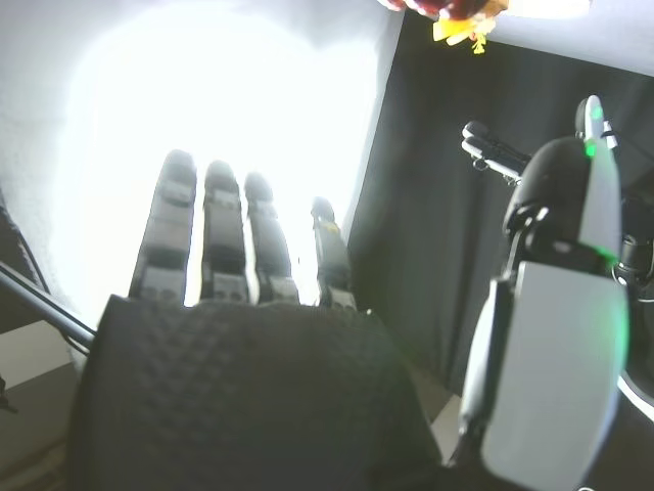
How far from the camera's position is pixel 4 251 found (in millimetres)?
410

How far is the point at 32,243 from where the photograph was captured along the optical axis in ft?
1.395

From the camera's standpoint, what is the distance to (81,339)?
435 millimetres

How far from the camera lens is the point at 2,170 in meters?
0.369

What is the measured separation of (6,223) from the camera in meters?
0.398

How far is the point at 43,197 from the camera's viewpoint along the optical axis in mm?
409

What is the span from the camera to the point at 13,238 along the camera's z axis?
0.410 meters

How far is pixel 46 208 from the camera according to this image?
1.368 feet
